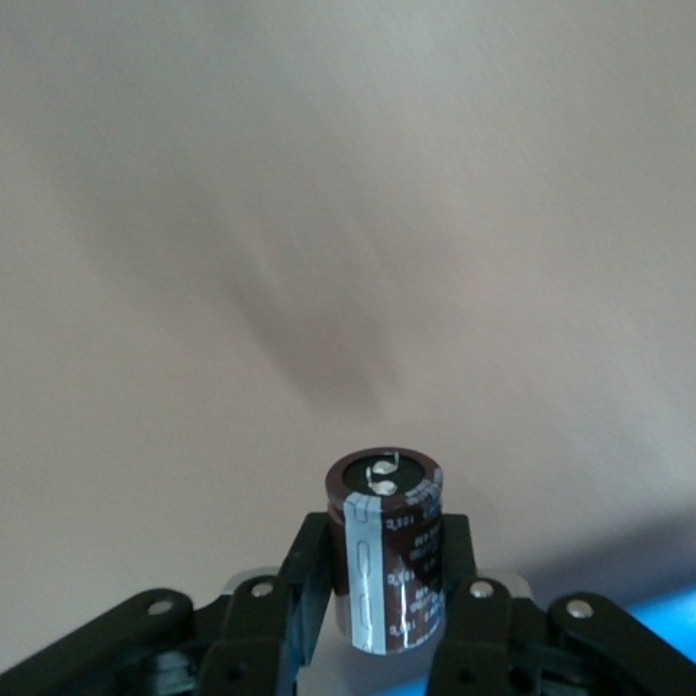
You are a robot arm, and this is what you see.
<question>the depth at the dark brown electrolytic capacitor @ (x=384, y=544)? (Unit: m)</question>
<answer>~0.136 meters</answer>
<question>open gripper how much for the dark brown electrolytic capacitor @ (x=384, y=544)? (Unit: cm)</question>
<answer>~2.8 centimeters</answer>
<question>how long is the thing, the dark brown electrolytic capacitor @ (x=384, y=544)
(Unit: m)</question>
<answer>~0.053 meters</answer>
